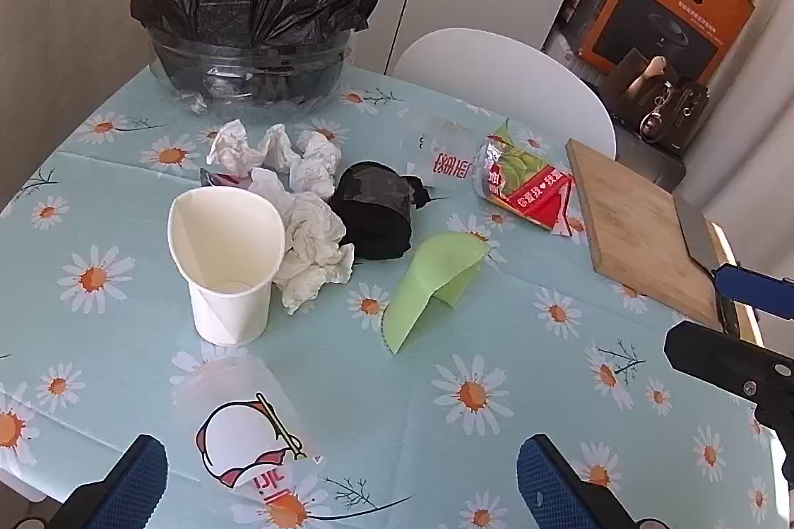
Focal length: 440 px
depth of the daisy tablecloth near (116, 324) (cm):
28.5
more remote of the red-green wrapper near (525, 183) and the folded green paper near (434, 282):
red-green wrapper
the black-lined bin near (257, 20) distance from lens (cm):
29.8
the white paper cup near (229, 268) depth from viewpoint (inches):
10.8
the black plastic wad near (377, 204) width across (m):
0.066
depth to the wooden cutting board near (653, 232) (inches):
17.9
